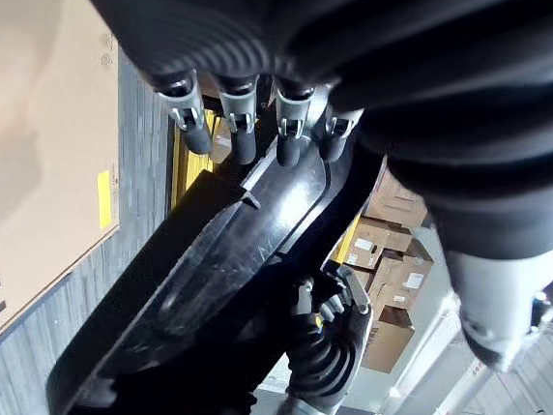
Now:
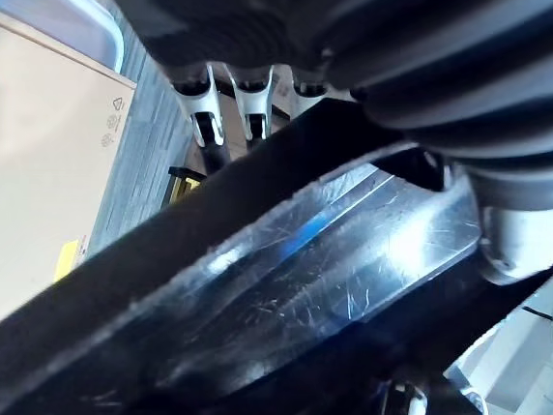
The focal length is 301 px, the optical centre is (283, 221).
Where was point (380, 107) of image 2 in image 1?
on the gripper
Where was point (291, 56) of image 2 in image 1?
on the gripper
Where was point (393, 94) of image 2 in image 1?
on the gripper
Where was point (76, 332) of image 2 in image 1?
moved
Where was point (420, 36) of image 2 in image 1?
on the gripper
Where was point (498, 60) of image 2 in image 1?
on the gripper
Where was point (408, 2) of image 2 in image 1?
on the gripper
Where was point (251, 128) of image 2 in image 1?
on the gripper
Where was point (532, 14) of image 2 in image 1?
on the gripper
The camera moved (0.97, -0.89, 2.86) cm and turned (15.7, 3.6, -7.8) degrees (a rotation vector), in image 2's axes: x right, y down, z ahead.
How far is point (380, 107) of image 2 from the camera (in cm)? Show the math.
In image 1: it moves with the camera, so can't triangulate
Depth by eye ≈ 6.8 cm
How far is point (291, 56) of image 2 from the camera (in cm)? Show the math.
In image 1: it moves with the camera, so can't triangulate
Depth by eye ≈ 6.9 cm
